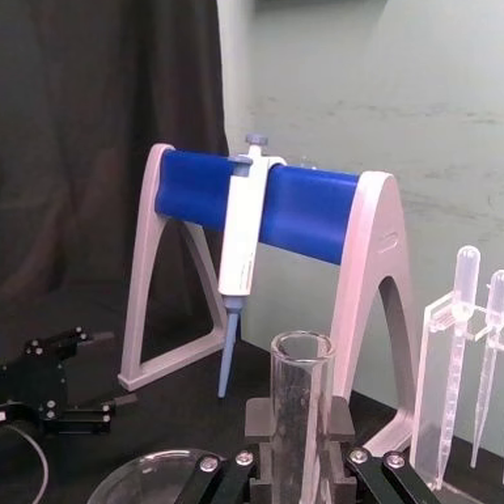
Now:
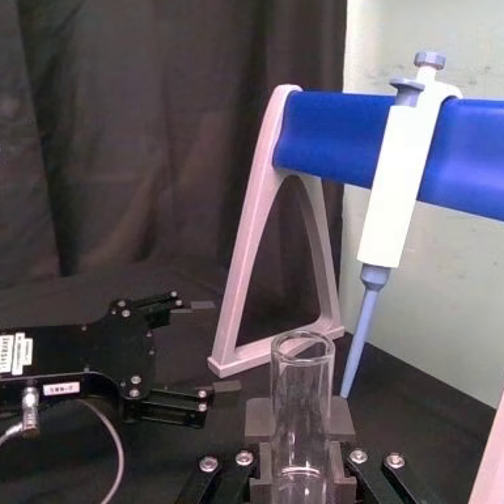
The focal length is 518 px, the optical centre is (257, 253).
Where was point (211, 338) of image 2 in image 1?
[118, 358]
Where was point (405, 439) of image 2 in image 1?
hidden
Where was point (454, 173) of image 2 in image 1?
[283, 222]
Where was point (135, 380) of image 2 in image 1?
[50, 404]
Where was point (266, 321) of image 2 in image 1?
[169, 336]
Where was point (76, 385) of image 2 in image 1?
[2, 414]
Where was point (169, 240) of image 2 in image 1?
[78, 268]
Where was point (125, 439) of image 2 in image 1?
[48, 451]
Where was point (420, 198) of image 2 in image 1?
[263, 241]
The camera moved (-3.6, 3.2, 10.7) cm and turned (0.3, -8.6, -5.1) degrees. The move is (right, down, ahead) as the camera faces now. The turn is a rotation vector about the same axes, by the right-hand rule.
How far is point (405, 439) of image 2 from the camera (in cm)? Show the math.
Same point in image 1: hidden, so can't triangulate
Depth ~ 43.1 cm
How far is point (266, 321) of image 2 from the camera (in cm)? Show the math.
Same point in image 1: (169, 336)
Lens distortion: small
Corrected for the turn = (169, 336) rotated by (-0.3, 8.6, 5.1) degrees = (240, 333)
Shift in x = 240 - 266 = -26 px
Pixels from centre = 240 - 257 = -17 px
Depth = (focal length * move right - pixels from centre * move ahead) / shift = (518 * (-3.6) - (-17) * 10.7) / (-26) = (-1864.8 - (-181.9)) / (-26) = -1682.9 / (-26) = 64.7 cm
